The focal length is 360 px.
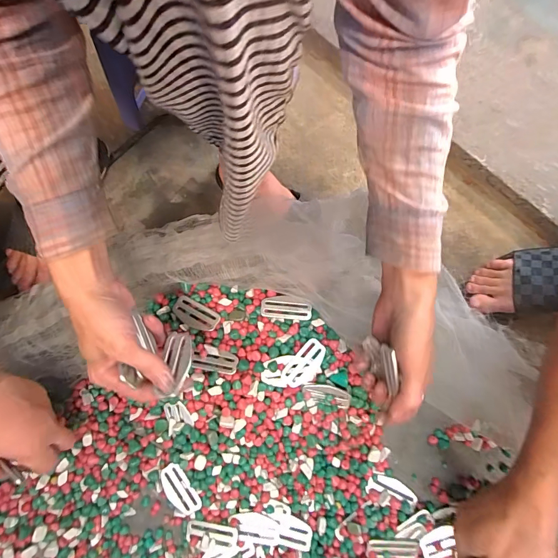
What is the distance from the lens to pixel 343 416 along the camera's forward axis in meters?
0.423

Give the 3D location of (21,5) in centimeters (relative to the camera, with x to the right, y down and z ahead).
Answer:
(-17.7, -18.8, 24.7)

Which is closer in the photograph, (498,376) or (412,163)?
(412,163)

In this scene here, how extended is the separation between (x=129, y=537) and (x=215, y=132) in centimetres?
45.0

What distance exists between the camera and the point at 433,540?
0.400 metres

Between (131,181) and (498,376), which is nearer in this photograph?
(498,376)

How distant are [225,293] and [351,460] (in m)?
0.248

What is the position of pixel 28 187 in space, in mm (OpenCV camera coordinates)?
(-192, -70, 274)

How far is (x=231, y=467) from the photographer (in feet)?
1.349

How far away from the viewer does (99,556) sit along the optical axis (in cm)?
40.2

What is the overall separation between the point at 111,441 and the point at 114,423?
0.062 ft

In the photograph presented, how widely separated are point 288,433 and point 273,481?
6.4 cm

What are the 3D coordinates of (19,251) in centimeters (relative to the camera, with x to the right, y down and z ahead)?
(-32.3, -3.4, 44.5)

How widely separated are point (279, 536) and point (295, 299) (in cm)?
26.4

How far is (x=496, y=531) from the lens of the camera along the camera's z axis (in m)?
0.304

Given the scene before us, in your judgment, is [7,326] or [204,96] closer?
[204,96]

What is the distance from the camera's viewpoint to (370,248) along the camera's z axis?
1.129 ft

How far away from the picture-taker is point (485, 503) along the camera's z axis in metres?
0.325

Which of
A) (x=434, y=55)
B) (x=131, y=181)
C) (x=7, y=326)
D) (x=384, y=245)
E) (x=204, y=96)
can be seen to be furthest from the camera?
(x=131, y=181)

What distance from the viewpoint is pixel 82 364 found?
43.7cm

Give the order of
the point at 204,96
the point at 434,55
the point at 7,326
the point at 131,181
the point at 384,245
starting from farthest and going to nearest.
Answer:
the point at 131,181, the point at 7,326, the point at 384,245, the point at 434,55, the point at 204,96

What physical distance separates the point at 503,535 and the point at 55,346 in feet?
1.520

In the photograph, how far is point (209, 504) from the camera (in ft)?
1.357
